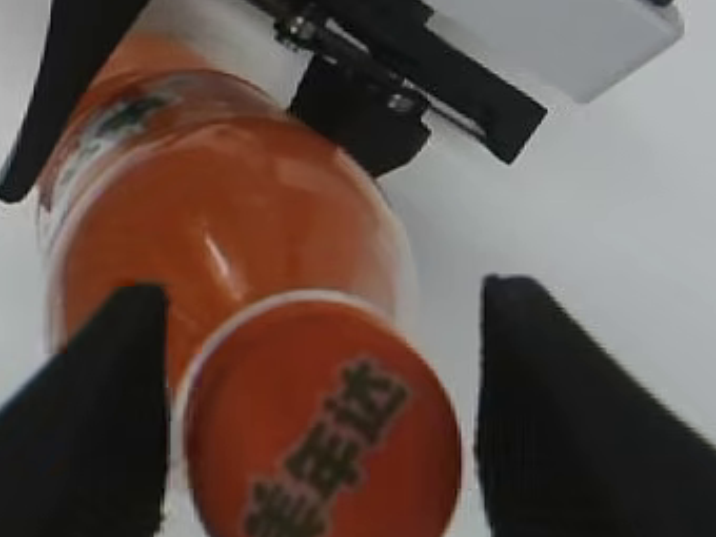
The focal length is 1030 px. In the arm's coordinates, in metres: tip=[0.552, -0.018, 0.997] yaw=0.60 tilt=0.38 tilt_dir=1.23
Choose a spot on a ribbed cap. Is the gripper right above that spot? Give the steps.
Ribbed cap: at (321, 474)
Going straight down, the gripper lands at: (331, 366)
Error right in the image ≈ -0.006 m
Error up in the image ≈ -0.004 m
Image right, in the arm's axes = (cos(yaw), sin(yaw)) = (cos(0.60), sin(0.60)) = (0.825, 0.565)
Image up, in the arm's axes = (-sin(yaw), cos(yaw)) = (-0.565, 0.825)
Move = error right × image right + error up × image up = -0.006 × (0.825, 0.565) + (-0.004) × (-0.565, 0.825) = (-0.003, -0.007) m
Target = tip + move = (0.552, -0.018) + (-0.003, -0.007) = (0.549, -0.025) m
Distance to move = √((-0.003)² + (-0.007)²) = 0.008 m
Lined up (within 0.02 m)? 0.008 < 0.02, so yes
